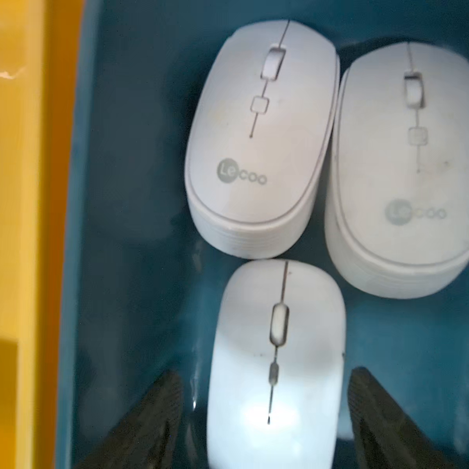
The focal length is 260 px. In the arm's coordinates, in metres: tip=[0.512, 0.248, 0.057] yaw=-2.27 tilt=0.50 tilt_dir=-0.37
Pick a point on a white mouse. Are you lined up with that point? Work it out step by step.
White mouse: pixel (278, 360)
Spot straight below the gripper: (271, 366)
Error right in the image ~ 0.003 m
Error up in the image ~ 0.003 m
Image right, in the arm's axes = (cos(yaw), sin(yaw)) = (cos(-2.27), sin(-2.27)) = (-0.644, -0.765)
Image up, in the arm's axes = (-sin(yaw), cos(yaw)) = (0.765, -0.644)
Move = error right * image right + error up * image up = 0.003 * (-0.644, -0.765) + 0.003 * (0.765, -0.644) = (0.000, -0.004) m
Goal = tip + move = (0.512, 0.248) + (0.000, -0.004) = (0.512, 0.244) m
Distance to move = sqrt(0.000**2 + (-0.004)**2) = 0.004 m
Lined up (within 0.02 m)? 0.004 < 0.02, so yes
